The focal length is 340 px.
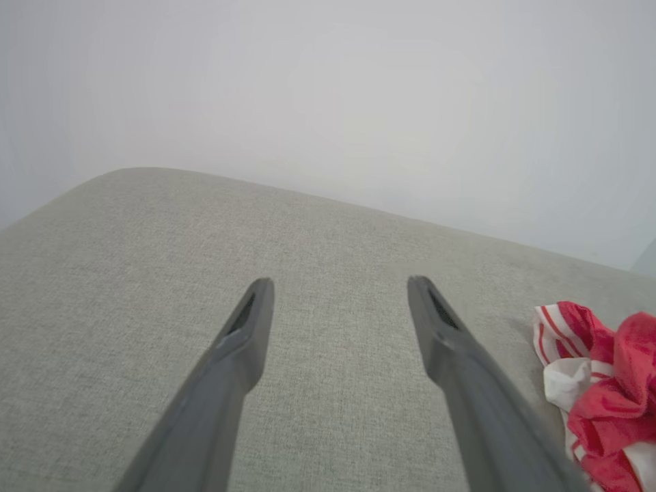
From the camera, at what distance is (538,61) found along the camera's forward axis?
501 millimetres

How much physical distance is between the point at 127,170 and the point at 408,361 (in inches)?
17.74

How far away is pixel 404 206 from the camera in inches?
25.42

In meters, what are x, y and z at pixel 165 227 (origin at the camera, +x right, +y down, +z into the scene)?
(-0.166, -0.019, 0.348)

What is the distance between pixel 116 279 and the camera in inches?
10.90

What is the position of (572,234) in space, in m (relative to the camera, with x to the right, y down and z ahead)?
(0.511, -0.024, 0.667)

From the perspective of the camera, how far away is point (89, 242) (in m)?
0.315

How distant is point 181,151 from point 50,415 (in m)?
0.510

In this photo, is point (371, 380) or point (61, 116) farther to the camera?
point (61, 116)

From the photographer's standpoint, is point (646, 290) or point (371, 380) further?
point (646, 290)

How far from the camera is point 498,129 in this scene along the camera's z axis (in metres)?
0.565

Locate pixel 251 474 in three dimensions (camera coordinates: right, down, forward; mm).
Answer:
(-42, 124, 185)

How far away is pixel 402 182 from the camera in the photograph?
0.622 metres

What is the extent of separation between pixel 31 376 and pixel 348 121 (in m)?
0.516

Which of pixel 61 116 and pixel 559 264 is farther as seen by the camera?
pixel 61 116

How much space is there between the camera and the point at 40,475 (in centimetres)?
16.6

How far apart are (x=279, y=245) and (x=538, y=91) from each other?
509 mm

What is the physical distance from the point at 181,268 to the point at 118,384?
0.368ft

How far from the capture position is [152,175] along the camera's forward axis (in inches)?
18.43

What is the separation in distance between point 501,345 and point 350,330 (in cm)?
13.4

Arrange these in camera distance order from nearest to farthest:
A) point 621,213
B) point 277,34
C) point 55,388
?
point 55,388, point 277,34, point 621,213

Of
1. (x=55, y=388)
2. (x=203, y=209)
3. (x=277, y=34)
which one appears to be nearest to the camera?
(x=55, y=388)

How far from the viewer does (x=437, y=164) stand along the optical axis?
602mm
